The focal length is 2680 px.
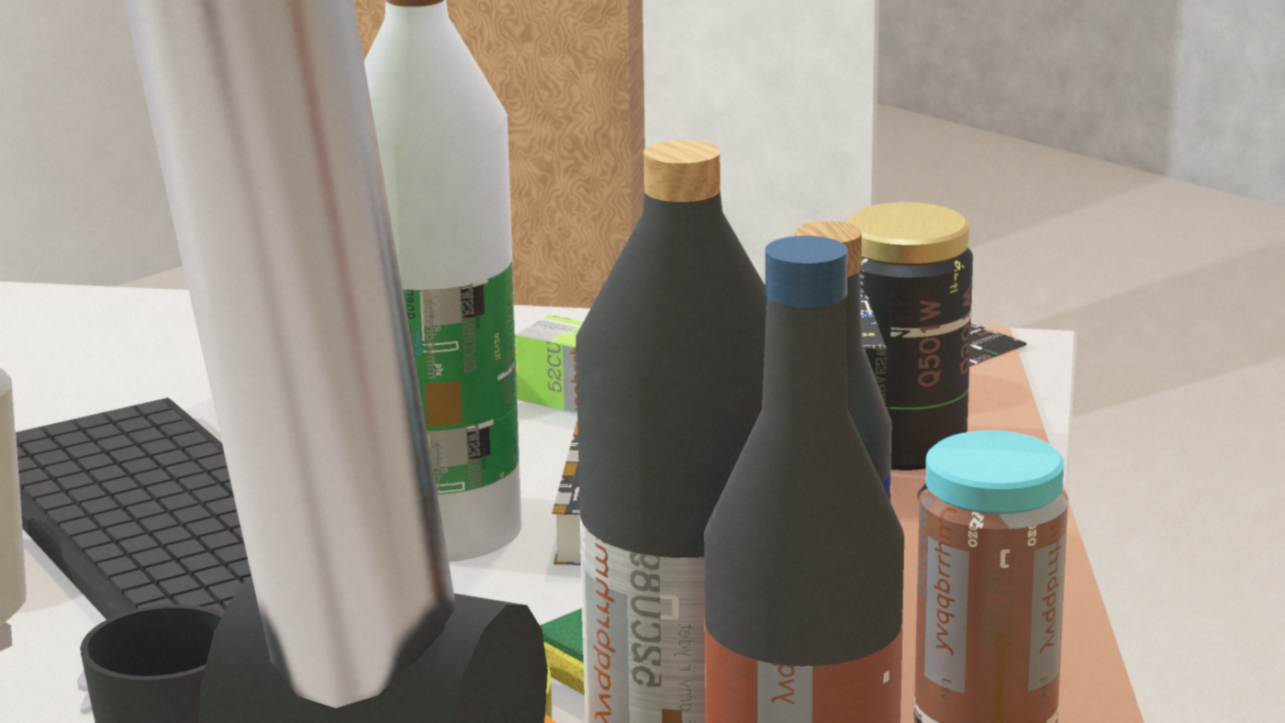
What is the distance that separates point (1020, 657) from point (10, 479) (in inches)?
27.25

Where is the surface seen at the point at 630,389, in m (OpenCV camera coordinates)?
(-0.005, 0.011, 1.049)

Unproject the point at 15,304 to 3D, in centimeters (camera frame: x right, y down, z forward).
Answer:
(-42.1, -3.8, 179.7)

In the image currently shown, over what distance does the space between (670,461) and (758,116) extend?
2256mm

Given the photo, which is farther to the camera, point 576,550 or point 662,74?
point 662,74

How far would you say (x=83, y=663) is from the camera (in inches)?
43.03

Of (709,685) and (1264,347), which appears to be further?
(1264,347)

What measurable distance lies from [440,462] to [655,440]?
0.368 meters

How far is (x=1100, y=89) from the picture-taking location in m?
4.603

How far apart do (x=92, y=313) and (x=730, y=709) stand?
874 millimetres

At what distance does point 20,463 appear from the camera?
1511mm

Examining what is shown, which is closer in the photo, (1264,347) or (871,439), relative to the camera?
(871,439)

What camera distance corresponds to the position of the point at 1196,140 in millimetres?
4489

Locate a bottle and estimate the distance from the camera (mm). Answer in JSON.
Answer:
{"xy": [804, 528], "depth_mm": 983}

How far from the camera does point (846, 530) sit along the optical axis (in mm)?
986

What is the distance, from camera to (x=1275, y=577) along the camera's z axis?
3157mm

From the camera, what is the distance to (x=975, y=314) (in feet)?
13.023

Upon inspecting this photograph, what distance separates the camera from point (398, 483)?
0.876m
